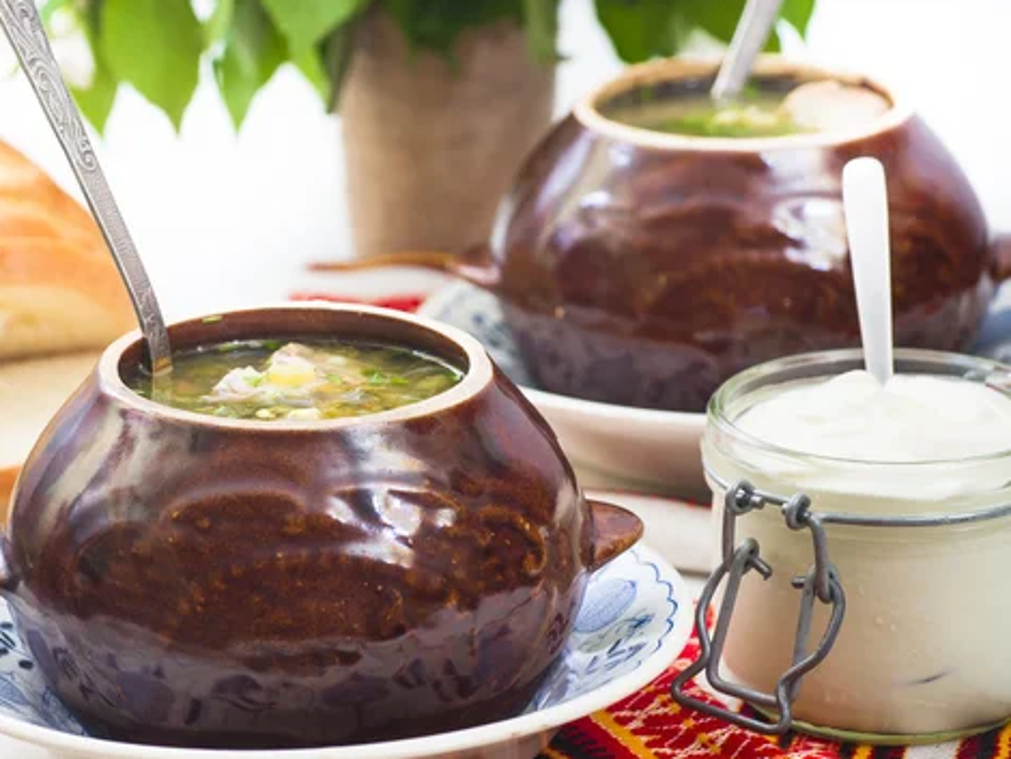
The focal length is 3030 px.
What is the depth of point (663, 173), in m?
0.927
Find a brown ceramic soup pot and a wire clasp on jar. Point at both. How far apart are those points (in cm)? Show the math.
Brown ceramic soup pot: pixel (293, 551), depth ≈ 69.7 cm
Wire clasp on jar: pixel (732, 581), depth ≈ 77.9 cm
Gap in the image plane ≈ 11.1 cm
Depth gap = 77.9 − 69.7 = 8.2 cm
Total distance = √(gap in the image plane² + depth gap²) = √(11.1² + 8.2²) = 13.8 cm
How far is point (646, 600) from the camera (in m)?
0.781
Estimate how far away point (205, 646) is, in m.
0.701
